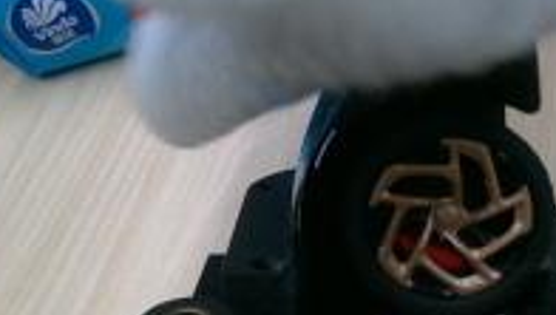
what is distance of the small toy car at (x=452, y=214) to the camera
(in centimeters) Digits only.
7.8
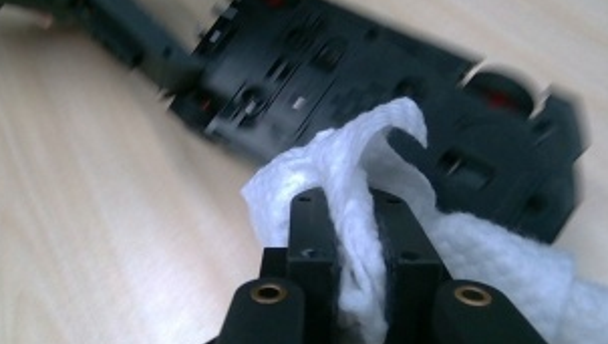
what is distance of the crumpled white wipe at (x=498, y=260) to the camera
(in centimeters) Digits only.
9.0
